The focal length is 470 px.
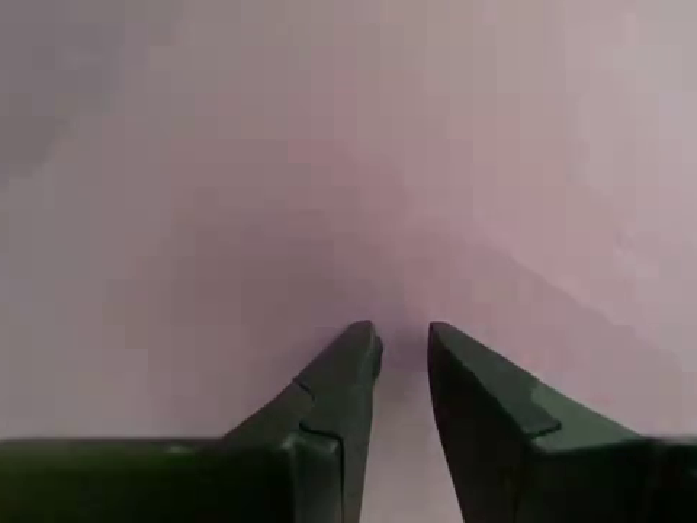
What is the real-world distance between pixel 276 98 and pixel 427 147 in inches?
1.25

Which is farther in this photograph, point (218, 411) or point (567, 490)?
point (218, 411)

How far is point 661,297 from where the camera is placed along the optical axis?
0.106 meters

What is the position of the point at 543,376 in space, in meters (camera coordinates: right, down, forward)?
(0.043, 0.025, 0.101)

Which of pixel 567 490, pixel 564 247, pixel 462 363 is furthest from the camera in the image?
pixel 564 247

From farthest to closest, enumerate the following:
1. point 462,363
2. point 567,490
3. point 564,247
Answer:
point 564,247, point 462,363, point 567,490

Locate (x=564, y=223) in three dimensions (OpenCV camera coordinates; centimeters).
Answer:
(4.7, -0.8, 10.2)

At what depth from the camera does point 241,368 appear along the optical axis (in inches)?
3.58

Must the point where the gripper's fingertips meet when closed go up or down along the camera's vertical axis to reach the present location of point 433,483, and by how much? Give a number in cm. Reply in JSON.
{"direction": "down", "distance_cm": 2.6}

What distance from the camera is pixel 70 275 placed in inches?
3.39

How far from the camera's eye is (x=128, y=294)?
8.8cm

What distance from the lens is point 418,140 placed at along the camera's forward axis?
9.6cm

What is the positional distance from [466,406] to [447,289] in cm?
2.7

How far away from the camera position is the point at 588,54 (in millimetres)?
103

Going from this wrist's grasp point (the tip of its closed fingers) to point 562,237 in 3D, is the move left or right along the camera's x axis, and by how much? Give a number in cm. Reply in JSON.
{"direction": "right", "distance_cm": 3.4}

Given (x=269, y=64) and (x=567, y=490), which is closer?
(x=567, y=490)

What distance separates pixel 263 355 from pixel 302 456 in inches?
2.23

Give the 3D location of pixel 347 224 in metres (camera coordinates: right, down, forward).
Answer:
(0.000, -0.007, 0.094)

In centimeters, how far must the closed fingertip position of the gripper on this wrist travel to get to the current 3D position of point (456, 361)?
2.7

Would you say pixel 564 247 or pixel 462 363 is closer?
pixel 462 363

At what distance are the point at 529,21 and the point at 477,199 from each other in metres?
0.040

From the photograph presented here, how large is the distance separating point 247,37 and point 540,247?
0.241 ft

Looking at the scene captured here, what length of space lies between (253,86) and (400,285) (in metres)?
0.048

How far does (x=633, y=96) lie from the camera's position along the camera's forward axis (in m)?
0.104

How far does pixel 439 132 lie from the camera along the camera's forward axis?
97 millimetres

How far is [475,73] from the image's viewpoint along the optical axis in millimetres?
98

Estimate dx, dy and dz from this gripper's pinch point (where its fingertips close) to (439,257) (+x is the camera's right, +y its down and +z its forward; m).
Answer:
(0.006, -0.021, -0.012)
